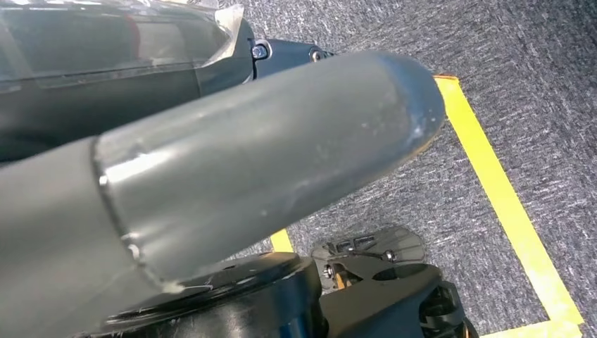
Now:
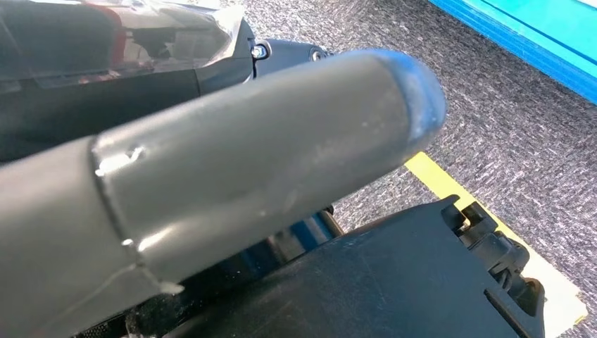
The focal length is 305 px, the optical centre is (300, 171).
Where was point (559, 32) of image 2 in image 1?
out of view
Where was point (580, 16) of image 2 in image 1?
out of view
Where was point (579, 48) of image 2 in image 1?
out of view
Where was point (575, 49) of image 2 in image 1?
out of view
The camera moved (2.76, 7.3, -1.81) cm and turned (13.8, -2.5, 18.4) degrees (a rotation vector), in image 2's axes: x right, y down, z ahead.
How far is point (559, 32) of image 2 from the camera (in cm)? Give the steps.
Match in image 1: out of view, so can't triangulate
Depth ≈ 31.6 cm
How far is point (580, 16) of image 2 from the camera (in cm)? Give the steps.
Match in image 1: out of view, so can't triangulate
Depth ≈ 31.1 cm
